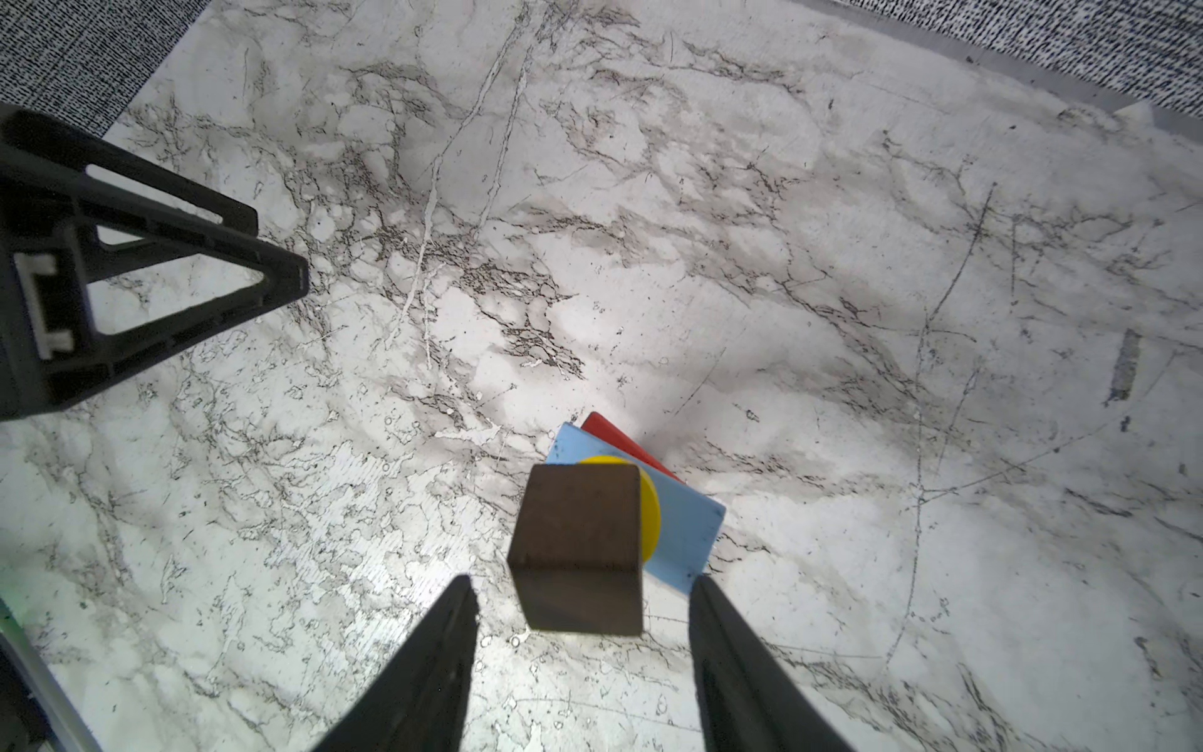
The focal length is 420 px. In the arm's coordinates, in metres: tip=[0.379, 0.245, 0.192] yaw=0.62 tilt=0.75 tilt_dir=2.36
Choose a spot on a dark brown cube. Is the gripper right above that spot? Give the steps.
Dark brown cube: pixel (580, 541)
Going straight down, the gripper lands at: (580, 601)
Error right in the image ≈ 0.000 m
Error up in the image ≈ 0.012 m
Image right, in the arm's axes = (cos(yaw), sin(yaw)) = (cos(0.62), sin(0.62)) = (0.814, 0.581)
Image up, in the arm's axes = (-sin(yaw), cos(yaw)) = (-0.581, 0.814)
Move = error right * image right + error up * image up = 0.000 * (0.814, 0.581) + 0.012 * (-0.581, 0.814) = (-0.007, 0.010) m
Target = tip + move = (0.379, 0.245) + (-0.007, 0.010) = (0.372, 0.255) m
Distance to move = sqrt((-0.007)^2 + 0.010^2) = 0.012 m
Lined up (within 0.02 m)? 0.012 < 0.02, so yes
